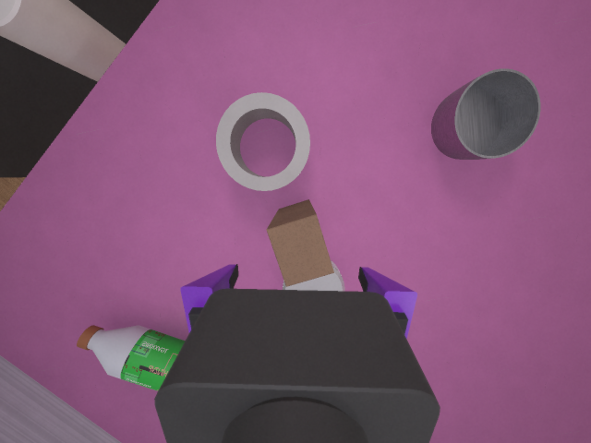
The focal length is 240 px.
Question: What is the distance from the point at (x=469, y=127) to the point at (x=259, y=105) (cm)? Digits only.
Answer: 26.7

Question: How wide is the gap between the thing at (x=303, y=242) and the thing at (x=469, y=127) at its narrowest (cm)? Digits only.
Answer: 18.0

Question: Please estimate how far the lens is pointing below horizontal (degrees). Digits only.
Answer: 79

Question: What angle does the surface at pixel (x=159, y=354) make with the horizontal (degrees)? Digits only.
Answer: 56

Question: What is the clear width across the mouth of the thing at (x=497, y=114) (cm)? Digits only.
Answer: 8.8

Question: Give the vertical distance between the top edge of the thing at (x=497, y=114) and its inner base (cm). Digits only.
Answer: 4.5

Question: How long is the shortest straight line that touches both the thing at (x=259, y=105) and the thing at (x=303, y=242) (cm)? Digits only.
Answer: 2.8

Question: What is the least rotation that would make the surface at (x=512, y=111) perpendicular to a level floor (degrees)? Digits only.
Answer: 3

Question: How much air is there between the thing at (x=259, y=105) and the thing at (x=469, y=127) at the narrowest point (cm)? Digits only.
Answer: 16.1

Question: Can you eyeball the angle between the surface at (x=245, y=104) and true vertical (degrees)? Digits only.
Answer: 90

